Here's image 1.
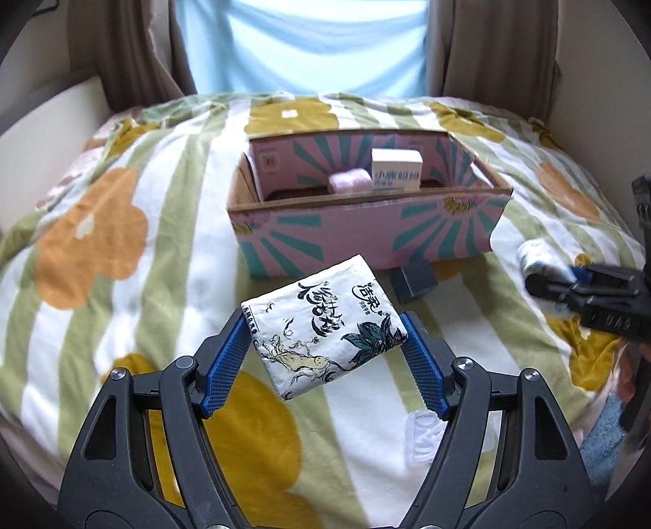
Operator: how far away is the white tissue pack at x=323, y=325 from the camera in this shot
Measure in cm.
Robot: 9.9 centimetres
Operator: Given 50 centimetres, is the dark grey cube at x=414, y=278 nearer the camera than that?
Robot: Yes
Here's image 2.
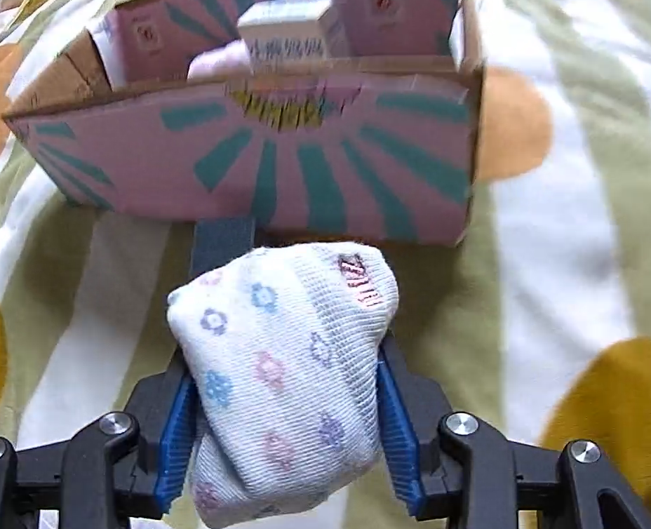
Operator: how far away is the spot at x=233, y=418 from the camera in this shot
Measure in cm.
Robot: 8.5 centimetres
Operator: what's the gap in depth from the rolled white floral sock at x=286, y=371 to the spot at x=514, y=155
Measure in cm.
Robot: 15.7 centimetres
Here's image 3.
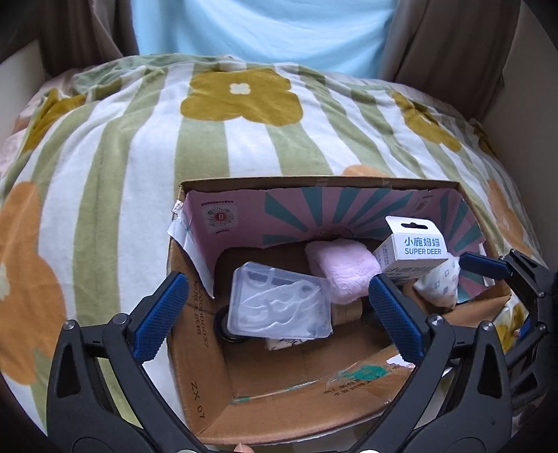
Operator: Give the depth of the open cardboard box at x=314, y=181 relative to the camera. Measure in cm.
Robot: 16.7 centimetres
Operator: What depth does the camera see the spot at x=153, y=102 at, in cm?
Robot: 34.6 centimetres
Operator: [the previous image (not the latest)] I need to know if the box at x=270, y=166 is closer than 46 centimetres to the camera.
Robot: Yes
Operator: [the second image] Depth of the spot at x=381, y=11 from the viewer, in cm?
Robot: 27.7 centimetres
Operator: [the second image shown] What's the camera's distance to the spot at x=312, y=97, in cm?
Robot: 17.1 centimetres
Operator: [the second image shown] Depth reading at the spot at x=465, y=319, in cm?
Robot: 20.9 centimetres
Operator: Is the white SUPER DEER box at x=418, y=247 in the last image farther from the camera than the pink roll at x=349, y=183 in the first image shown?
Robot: No
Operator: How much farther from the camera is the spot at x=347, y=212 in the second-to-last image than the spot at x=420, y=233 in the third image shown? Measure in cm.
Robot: 6.1 centimetres
